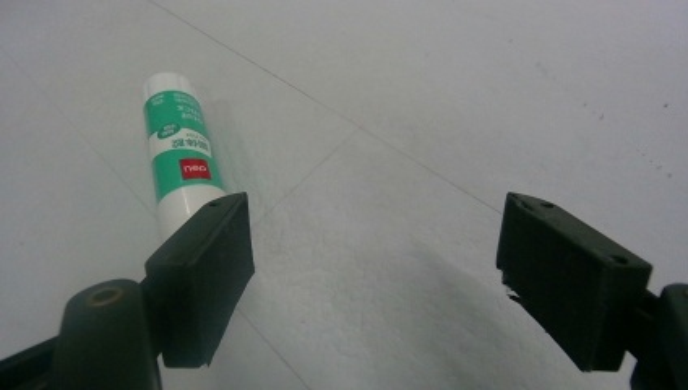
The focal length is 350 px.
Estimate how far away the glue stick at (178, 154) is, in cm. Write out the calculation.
Real size: about 2.4 cm
Opposite edges: (150, 158), (212, 150)
Size in pixels = sqrt((212 - 150)^2 + (158 - 150)^2) = 63 px
Depth = focal length * real size / size in pixels = 350 * 2.4 / 63 = 13.3 cm
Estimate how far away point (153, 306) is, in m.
0.063
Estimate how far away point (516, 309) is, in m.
0.120
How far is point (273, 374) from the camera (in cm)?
11.6
